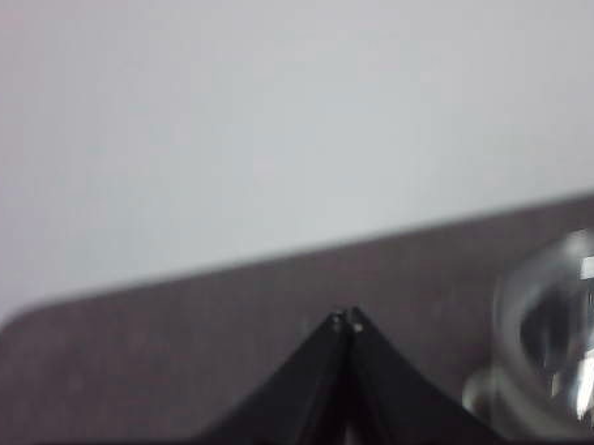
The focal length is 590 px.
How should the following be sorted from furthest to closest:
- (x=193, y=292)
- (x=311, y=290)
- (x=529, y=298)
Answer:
(x=193, y=292) → (x=311, y=290) → (x=529, y=298)

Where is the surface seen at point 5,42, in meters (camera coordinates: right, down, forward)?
(-0.333, -0.208, 0.710)

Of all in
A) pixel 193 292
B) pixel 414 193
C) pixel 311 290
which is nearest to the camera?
pixel 311 290

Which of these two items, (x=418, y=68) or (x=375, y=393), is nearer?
(x=375, y=393)

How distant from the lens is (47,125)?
0.752m

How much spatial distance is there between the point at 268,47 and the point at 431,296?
36.8 cm

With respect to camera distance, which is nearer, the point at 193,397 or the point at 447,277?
the point at 193,397

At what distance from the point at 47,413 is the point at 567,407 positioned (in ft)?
1.657

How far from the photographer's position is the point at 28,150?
76.1 cm

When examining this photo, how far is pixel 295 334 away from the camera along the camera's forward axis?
0.652 metres

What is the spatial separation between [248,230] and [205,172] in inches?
4.04

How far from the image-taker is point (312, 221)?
0.853 m

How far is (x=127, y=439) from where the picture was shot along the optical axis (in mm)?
552

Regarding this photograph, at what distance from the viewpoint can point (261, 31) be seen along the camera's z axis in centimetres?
73.7

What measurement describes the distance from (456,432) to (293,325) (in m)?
0.597

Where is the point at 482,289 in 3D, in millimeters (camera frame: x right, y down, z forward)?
(210, 76, 661)

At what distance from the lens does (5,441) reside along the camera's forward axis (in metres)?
0.582

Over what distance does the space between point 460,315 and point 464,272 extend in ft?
0.304

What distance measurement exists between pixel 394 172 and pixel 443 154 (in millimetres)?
75

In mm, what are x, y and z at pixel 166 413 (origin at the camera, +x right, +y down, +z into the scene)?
(-121, 178, 574)

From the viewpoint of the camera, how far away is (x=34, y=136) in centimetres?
75.5

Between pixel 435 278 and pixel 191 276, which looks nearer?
pixel 435 278

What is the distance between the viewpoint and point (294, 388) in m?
0.095
